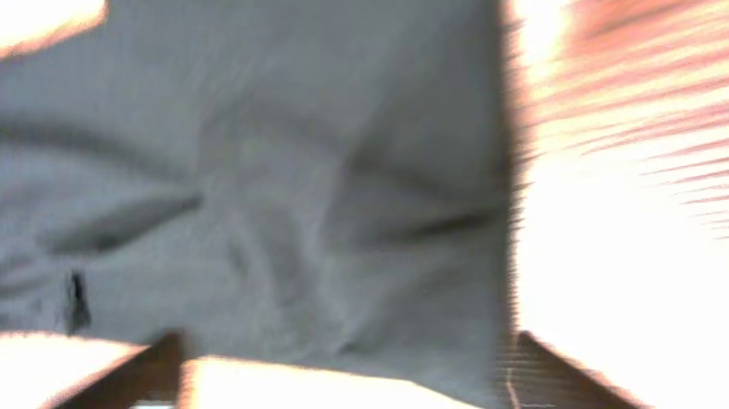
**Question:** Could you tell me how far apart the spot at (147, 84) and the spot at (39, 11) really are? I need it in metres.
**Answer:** 0.063

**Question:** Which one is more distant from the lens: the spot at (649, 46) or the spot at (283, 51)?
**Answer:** spot at (283, 51)

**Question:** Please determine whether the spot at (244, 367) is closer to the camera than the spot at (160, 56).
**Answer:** nope

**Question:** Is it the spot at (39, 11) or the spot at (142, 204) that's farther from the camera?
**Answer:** spot at (142, 204)

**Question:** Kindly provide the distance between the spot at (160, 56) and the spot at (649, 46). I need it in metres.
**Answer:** 0.179

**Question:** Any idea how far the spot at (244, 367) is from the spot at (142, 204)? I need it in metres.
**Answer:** 0.132

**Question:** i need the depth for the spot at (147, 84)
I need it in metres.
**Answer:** 0.190

